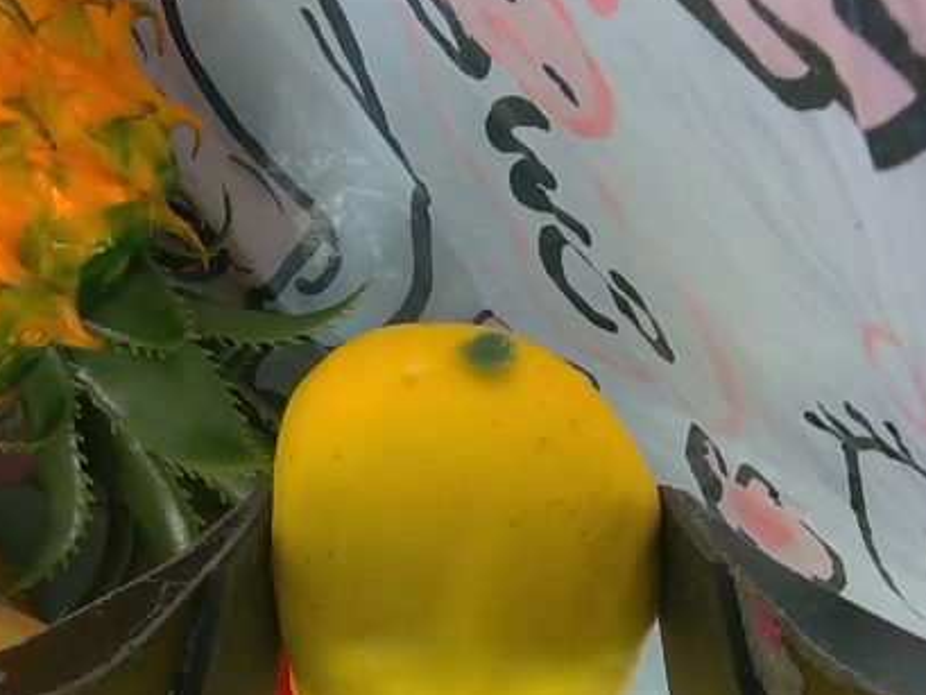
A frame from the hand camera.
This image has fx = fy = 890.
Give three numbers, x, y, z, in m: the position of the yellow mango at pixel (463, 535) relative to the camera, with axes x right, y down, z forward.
(-0.003, 0.021, 0.122)

